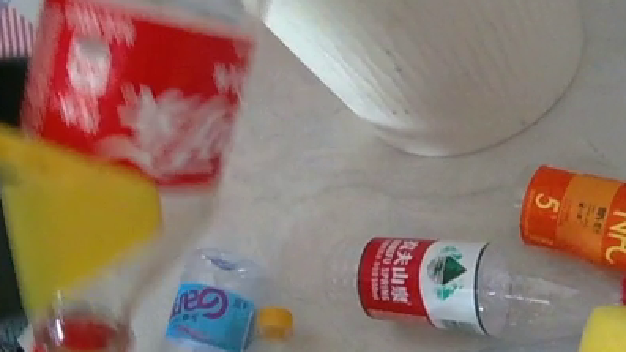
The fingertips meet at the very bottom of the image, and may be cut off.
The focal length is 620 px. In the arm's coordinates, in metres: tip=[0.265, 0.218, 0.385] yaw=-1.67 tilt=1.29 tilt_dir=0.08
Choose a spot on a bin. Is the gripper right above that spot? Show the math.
Bin: at (456, 11)
Where the gripper would land: below the picture
Offset right in the picture ≈ 0.024 m
Offset up in the picture ≈ 0.296 m
Picture right, in the arm's axes = (cos(yaw), sin(yaw)) = (cos(-1.67), sin(-1.67)) = (-0.099, -0.995)
Picture up, in the arm's axes = (-sin(yaw), cos(yaw)) = (0.995, -0.099)
Move = offset right × picture right + offset up × picture up = 0.024 × (-0.099, -0.995) + 0.296 × (0.995, -0.099) = (0.292, -0.053) m
Target = tip + move = (0.265, 0.218) + (0.292, -0.053) = (0.557, 0.165) m
Distance to move = √(0.292² + (-0.053)²) = 0.297 m
Lined up (within 0.02 m)? 0.297 ≥ 0.02, so no
